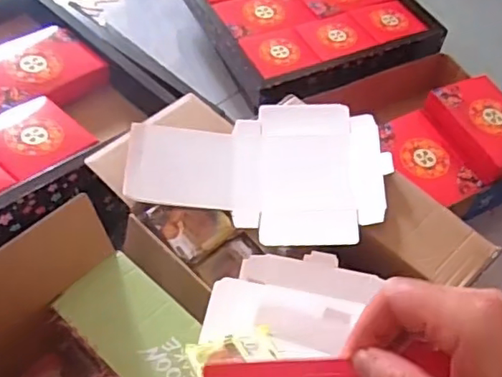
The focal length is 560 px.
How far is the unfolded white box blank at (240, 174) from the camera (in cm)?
79.3
